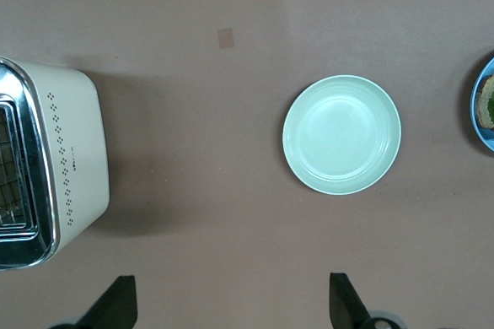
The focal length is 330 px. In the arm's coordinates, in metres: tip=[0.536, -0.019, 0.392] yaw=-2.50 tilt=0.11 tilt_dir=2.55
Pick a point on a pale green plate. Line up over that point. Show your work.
Pale green plate: at (341, 129)
Where the gripper would land: (240, 149)
Gap right in the image ≈ 0.171 m
Gap up in the image ≈ 0.031 m
Image right, in the arm's axes = (cos(yaw), sin(yaw)) = (cos(-2.50), sin(-2.50)) = (-0.801, -0.598)
Image up, in the arm's axes = (-sin(yaw), cos(yaw)) = (0.598, -0.801)
Move = gap right × image right + gap up × image up = 0.171 × (-0.801, -0.598) + 0.031 × (0.598, -0.801) = (-0.118, -0.127) m
New position = tip + move = (0.536, -0.019) + (-0.118, -0.127) = (0.418, -0.146) m
Length of the move = √((-0.118)² + (-0.127)²) = 0.173 m
Lined up to begin with (within 0.02 m)? 0.173 ≥ 0.02, so no
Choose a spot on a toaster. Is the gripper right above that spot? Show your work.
Toaster: at (45, 171)
Where the gripper would land: (240, 149)
Gap right in the image ≈ -0.221 m
Gap up in the image ≈ 0.012 m, ignoring height (the point only appears below the landing spot because of the viewpoint)
Image right, in the arm's axes = (cos(yaw), sin(yaw)) = (cos(-2.50), sin(-2.50)) = (-0.801, -0.598)
Image up, in the arm's axes = (-sin(yaw), cos(yaw)) = (0.598, -0.801)
Move = gap right × image right + gap up × image up = -0.221 × (-0.801, -0.598) + 0.012 × (0.598, -0.801) = (0.184, 0.123) m
New position = tip + move = (0.536, -0.019) + (0.184, 0.123) = (0.720, 0.104) m
Length of the move = √(0.184² + 0.123²) = 0.221 m
Lined up (within 0.02 m)? 0.221 ≥ 0.02, so no
